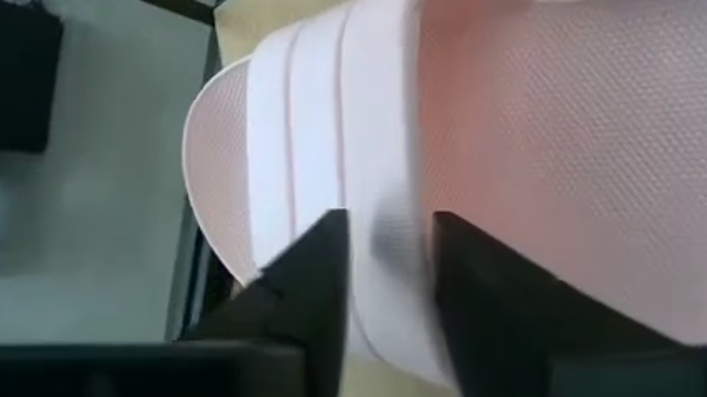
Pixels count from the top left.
What's the approach-axis offset to the point near (604, 119) from the fingertips (cm)? No need to be exact. Answer: 2 cm
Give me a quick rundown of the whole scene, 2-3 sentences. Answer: A pale pink textured item with a white banded strip across it fills the middle and right of the view, over a tan surface. Two dark gripper fingers reach in from the bottom edge. On the left there's a plain greyish area with a black object in the upper corner.
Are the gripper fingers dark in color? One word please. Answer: Yes
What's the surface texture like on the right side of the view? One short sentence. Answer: It has a fine, mesh-like texture of small repeated bumps or holes.
